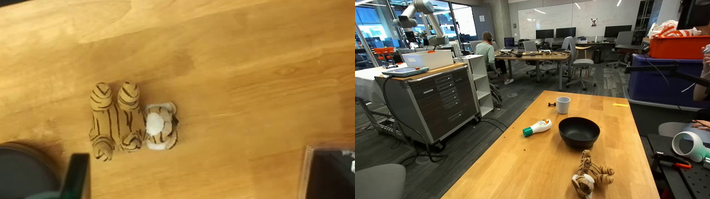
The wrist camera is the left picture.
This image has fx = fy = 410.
> Between the surface at [343, 77] and the surface at [43, 19], what's closest to the camera?
surface at [43, 19]
> Not the pixel distance, the real one: how far is the toy at [118, 120] from the surface at [343, 77], in centimetres? Just the number.
34.1
> How much distance separates the camera from the surface at [101, 192], in centimetres? Just the number.
62.8
> How far is the surface at [101, 192] away from the surface at [126, 137], in centimetres? Just the number.
11.9
> What's the depth of the toy at [118, 120] in this frame, in centimetres? Just the number.
57.8
> Give me the range from the camera to the surface at [283, 50]. Give it in centimetres. Just the number.
62.4
> What's the depth to the surface at [354, 0], in centimetres? Just the number.
62.5
